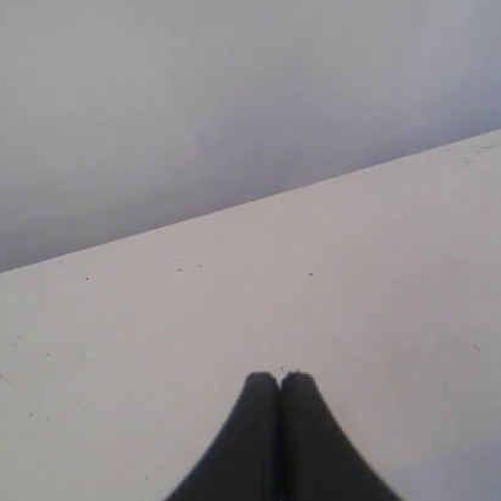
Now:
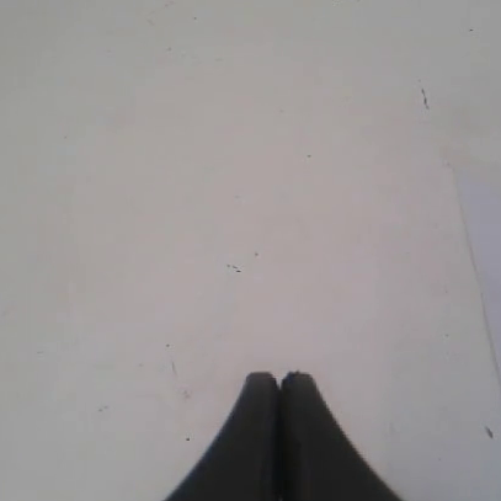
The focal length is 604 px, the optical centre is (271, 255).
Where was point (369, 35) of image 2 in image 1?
[226, 315]
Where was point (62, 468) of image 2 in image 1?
out of view
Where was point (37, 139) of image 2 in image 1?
out of view
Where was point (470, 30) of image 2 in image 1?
[313, 274]
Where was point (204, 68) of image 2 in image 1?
[80, 430]
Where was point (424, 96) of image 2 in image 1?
hidden
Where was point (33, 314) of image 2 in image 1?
out of view
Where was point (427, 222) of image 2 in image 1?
out of view
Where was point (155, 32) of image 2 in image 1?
[20, 391]
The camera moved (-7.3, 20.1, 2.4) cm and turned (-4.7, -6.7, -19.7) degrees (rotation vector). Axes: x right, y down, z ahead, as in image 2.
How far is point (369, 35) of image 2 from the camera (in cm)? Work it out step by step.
Match in image 1: (226, 315)
Lens distortion: small
With the camera's turn undone = (226, 315) rotated by (4.7, 6.7, 19.7) degrees = (286, 260)
Parallax in y = 260 − 35 = 225 px
Pixels from centre = 260 − 255 = 5 px
Depth = (focal length × move down − pixels from centre × move ahead) / parallax = (604 × 20.1 − 5 × 2.4) / 225 = (12140.4 − 12) / 225 = 12128.4 / 225 = 53.9 cm
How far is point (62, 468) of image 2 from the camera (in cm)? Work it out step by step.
Match in image 1: out of view, so can't triangulate
Depth ≈ 24.0 cm
